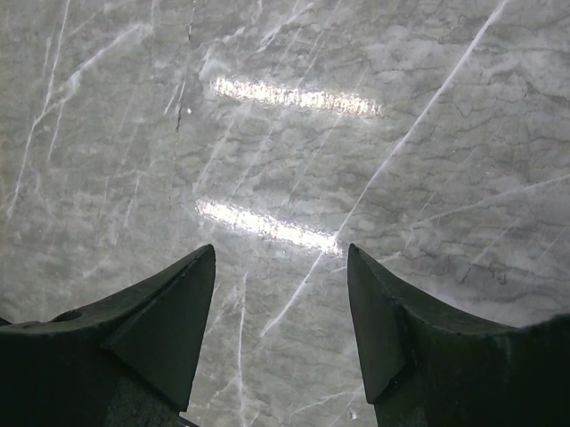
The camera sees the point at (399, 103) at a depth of 20.3 centimetres.
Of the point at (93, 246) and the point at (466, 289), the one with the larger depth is the point at (93, 246).
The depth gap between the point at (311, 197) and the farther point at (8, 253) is 13.0 centimetres.
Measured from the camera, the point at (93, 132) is 29.4 centimetres away.
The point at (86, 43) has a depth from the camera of 28.4 centimetres.
